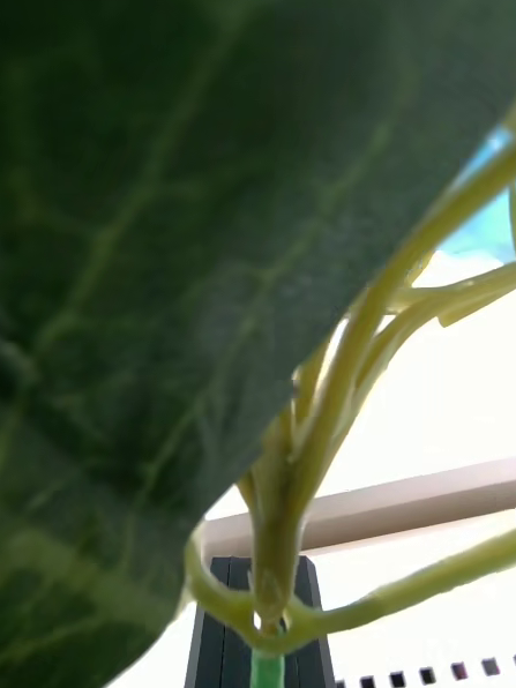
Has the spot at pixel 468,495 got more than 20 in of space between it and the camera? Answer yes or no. no
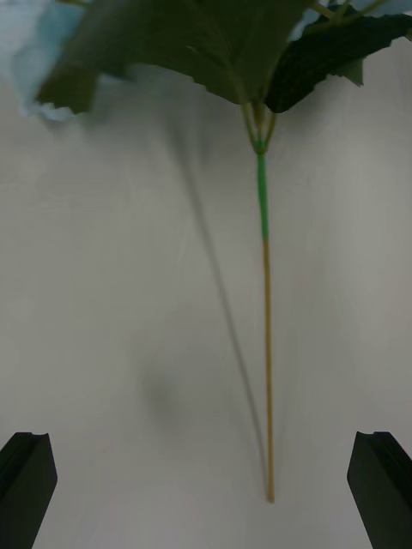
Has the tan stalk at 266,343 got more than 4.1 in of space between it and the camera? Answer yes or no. yes
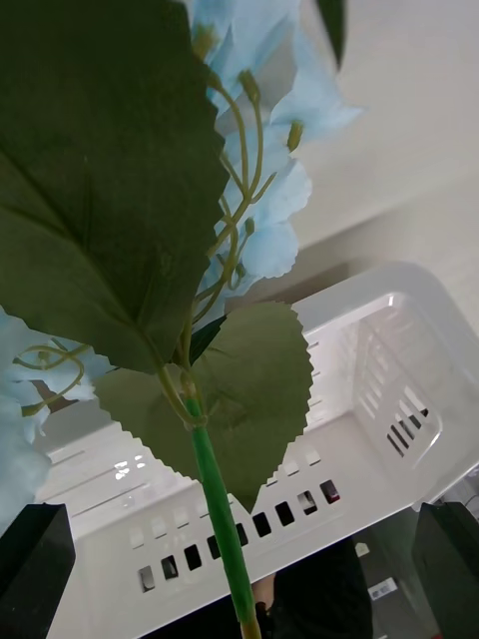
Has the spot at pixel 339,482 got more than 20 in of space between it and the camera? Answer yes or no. no
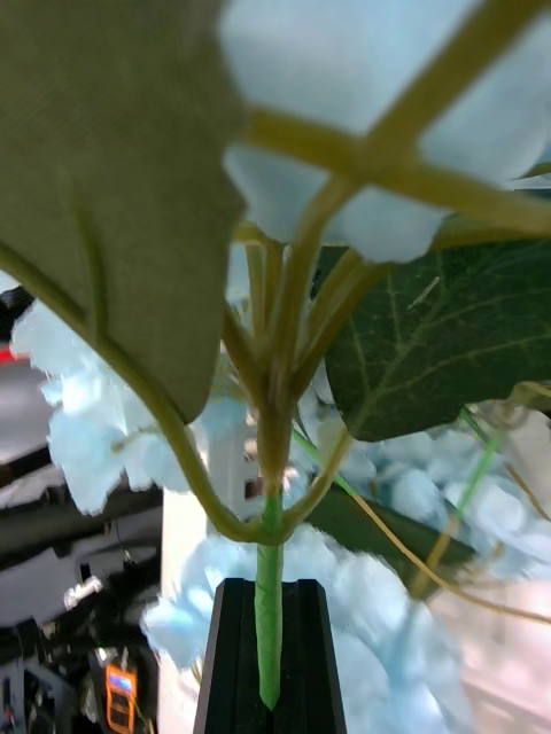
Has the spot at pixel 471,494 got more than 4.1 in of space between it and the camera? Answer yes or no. yes
